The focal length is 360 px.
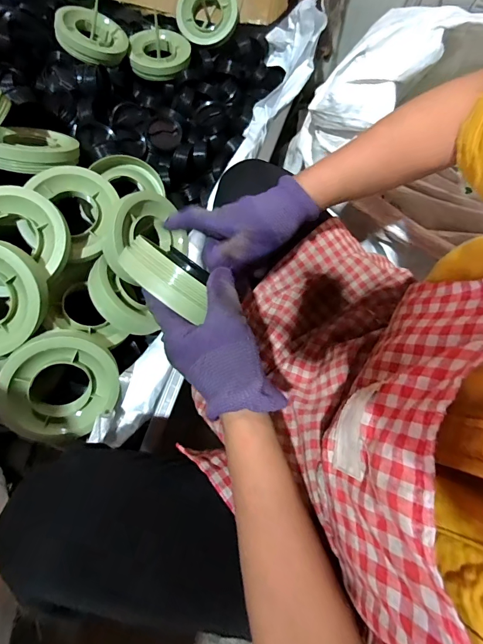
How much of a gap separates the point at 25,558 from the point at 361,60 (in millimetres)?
688

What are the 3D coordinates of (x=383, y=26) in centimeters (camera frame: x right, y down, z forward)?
(21.0, -43.8, 48.8)

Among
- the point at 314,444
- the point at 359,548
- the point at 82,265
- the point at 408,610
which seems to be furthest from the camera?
the point at 82,265

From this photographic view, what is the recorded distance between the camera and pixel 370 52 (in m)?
0.493

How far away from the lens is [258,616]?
250mm

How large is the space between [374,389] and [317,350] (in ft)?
0.505

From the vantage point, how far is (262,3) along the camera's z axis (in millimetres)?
704

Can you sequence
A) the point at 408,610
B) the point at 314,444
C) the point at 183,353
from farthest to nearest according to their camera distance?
1. the point at 314,444
2. the point at 183,353
3. the point at 408,610

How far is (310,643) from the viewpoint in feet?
0.796

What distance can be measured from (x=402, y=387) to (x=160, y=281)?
0.195 m

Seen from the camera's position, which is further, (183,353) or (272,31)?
(272,31)

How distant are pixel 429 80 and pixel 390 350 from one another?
0.564m

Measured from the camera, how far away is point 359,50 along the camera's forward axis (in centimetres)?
49.3

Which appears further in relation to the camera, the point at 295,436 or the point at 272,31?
the point at 272,31

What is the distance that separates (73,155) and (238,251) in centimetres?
33.3

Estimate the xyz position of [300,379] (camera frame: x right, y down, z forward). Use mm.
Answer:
(61, 56, 401)

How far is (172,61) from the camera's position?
65.8 centimetres

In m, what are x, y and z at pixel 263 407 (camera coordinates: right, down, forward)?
(0.015, 0.059, 0.278)

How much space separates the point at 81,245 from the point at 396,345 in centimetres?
40.0

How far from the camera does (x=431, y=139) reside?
31.5 cm

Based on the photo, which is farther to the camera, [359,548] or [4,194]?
[4,194]

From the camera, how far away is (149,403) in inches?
19.39

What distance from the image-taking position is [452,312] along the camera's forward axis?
257 millimetres
